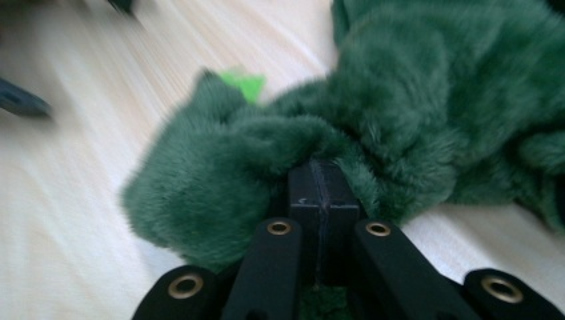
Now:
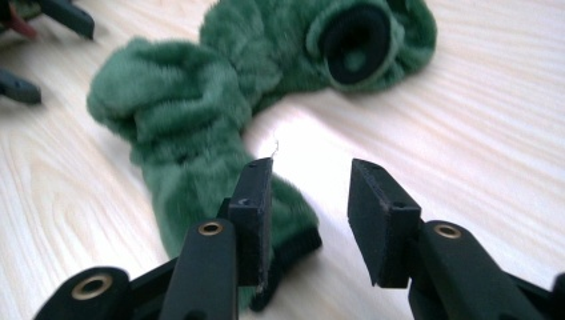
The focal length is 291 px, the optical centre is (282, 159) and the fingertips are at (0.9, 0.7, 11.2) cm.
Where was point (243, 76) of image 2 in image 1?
[394, 189]
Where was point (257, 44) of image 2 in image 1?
[442, 140]
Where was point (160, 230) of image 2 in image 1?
out of view
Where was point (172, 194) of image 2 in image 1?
out of view
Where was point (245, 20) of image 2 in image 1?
[421, 78]
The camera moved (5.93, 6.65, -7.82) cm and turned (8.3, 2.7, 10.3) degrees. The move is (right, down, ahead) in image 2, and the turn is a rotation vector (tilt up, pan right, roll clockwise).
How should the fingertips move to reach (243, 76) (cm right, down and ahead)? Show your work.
Match in image 1: (394, 189)
Lens distortion: small
Corrected for the turn = (394, 189) rotated by (-8.3, -2.7, -10.3) degrees = (388, 212)
Parallax in x = 388 - 243 = 145 px
Pixels from centre = 388 - 282 = 106 px
Depth = (focal length * move right - pixels from centre * move ahead) / parallax = (291 * 5.93 - 106 * (-7.82)) / 145 = (1725.63 - (-828.92)) / 145 = 2554.55 / 145 = 17.6 cm
Right of the camera = (x - centre x) * depth / focal length = (243 - 282) * 17.6 / 291 = -2.4 cm
Down from the camera = (y - centre y) * depth / focal length = (76 - 159) * 17.6 / 291 = -5.0 cm
Offset = (right, down, depth) - fingertips = (-2.4, -5.0, 17.6) - (0.9, 0.7, 11.2) = (-3.3, -5.7, 6.4) cm
Between the fingers? no
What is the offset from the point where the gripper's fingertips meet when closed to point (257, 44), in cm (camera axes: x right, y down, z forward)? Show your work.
Match in image 1: (442, 140)
Lens distortion: small
Corrected for the turn = (442, 140) rotated by (-8.3, -2.7, -10.3) degrees = (422, 156)
Parallax in x = 422 - 257 = 165 px
Pixels from centre = 422 - 282 = 140 px
Depth = (focal length * move right - pixels from centre * move ahead) / parallax = (291 * 5.93 - 140 * (-7.82)) / 165 = (1725.63 - (-1094.8)) / 165 = 2820.43 / 165 = 17.1 cm
Right of the camera = (x - centre x) * depth / focal length = (257 - 282) * 17.1 / 291 = -1.5 cm
Down from the camera = (y - centre y) * depth / focal length = (44 - 159) * 17.1 / 291 = -6.8 cm
Offset = (right, down, depth) - fingertips = (-1.5, -6.8, 17.1) - (0.9, 0.7, 11.2) = (-2.4, -7.5, 5.9) cm
Between the fingers? no
